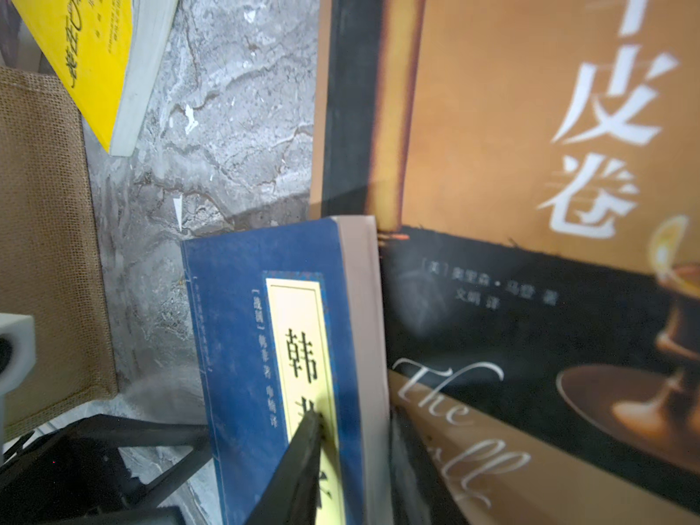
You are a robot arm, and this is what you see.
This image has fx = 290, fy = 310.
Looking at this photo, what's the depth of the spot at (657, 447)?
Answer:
Estimated at 0.060 m.
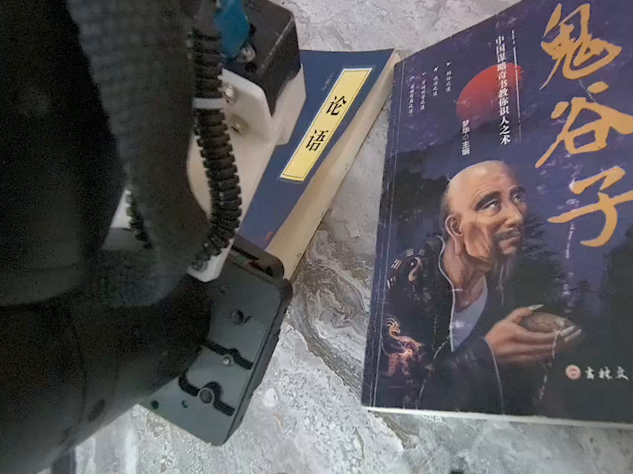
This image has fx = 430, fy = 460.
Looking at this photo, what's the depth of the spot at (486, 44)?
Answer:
Estimated at 0.244 m.
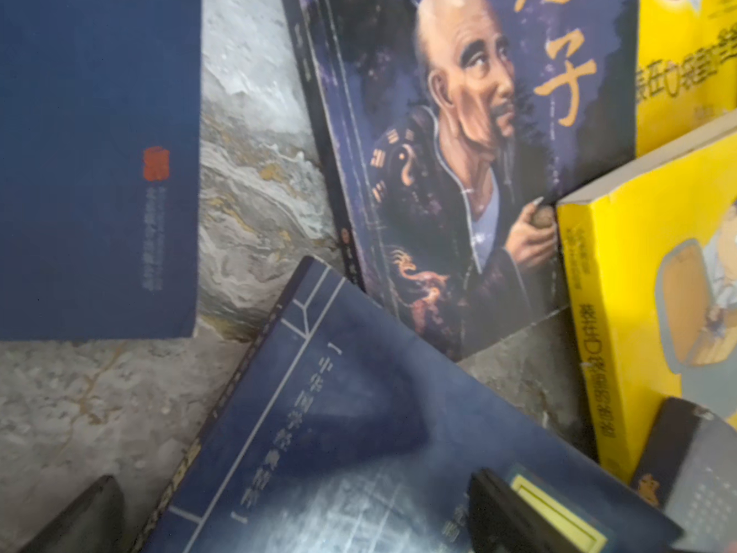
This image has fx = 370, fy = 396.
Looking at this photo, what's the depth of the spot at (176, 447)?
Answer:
Estimated at 0.094 m.
